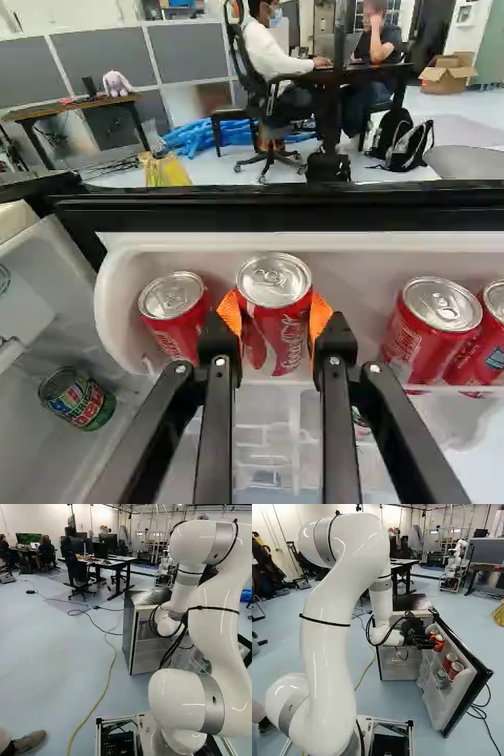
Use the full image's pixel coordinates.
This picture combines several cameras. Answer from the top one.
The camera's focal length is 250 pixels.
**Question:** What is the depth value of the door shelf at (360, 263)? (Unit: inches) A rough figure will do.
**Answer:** 8

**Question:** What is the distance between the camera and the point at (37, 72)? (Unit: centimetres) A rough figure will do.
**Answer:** 249

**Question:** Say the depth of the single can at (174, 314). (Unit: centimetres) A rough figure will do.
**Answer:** 20

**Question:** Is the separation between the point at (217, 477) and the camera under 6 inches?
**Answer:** yep

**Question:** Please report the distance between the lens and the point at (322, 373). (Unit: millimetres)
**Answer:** 119

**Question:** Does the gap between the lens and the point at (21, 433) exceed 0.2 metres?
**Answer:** yep

